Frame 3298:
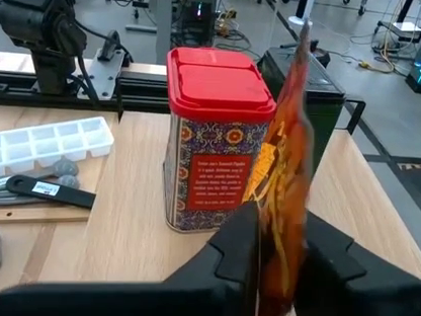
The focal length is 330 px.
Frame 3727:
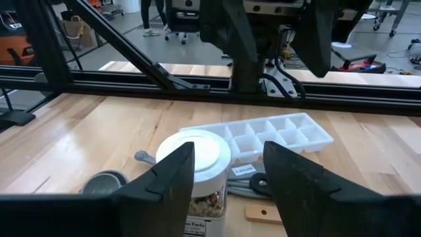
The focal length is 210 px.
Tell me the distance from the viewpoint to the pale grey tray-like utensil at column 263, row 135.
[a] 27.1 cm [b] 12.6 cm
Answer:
a
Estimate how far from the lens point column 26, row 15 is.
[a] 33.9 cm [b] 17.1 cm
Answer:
a
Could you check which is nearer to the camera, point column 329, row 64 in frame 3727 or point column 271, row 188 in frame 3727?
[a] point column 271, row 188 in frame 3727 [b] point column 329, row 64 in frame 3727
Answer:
a
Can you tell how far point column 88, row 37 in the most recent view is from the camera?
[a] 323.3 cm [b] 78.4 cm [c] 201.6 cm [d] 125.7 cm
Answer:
a
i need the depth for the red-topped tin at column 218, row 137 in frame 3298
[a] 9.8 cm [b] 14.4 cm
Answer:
b
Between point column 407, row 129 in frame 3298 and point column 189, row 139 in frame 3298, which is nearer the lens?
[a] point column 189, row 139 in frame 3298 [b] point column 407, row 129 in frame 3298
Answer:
a
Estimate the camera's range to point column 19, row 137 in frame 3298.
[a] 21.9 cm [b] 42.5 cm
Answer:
b
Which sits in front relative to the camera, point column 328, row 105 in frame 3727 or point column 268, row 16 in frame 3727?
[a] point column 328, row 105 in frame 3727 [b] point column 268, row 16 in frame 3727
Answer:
b
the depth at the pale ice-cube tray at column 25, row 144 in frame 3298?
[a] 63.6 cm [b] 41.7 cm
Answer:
b
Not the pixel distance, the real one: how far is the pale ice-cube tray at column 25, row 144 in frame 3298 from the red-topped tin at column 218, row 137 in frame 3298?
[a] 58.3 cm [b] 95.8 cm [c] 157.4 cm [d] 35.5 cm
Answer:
d
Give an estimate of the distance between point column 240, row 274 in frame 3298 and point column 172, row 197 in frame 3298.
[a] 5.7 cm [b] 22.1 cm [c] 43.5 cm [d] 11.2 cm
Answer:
d
